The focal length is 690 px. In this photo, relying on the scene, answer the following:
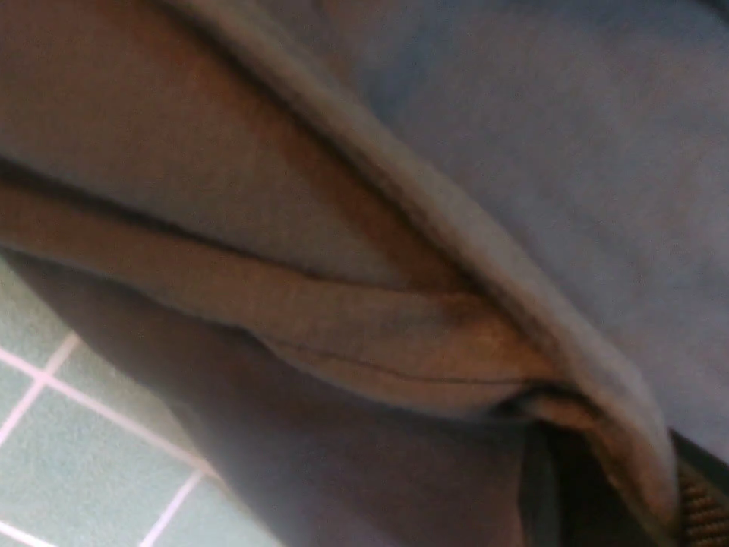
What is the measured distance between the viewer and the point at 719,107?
19.3 centimetres

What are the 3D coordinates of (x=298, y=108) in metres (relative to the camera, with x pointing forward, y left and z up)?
(0.144, 0.014, 0.035)

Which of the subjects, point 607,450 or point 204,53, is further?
point 204,53

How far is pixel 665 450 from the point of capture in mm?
96

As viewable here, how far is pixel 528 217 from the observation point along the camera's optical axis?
0.184 m

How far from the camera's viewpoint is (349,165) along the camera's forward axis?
0.485 ft

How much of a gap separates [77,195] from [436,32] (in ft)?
0.303

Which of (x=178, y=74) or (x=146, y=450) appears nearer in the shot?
(x=178, y=74)

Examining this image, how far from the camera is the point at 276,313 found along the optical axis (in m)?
0.142

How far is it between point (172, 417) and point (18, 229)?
0.064 metres

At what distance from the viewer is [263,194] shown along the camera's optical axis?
143 millimetres

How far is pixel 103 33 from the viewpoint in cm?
13.8

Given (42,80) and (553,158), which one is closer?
(42,80)

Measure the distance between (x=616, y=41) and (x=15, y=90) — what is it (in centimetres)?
14.4

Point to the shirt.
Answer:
(418,334)

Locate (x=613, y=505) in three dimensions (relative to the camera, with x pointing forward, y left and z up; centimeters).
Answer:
(8.8, -3.1, -2.9)

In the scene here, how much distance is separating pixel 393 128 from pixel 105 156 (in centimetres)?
6.7

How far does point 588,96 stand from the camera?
7.13 inches
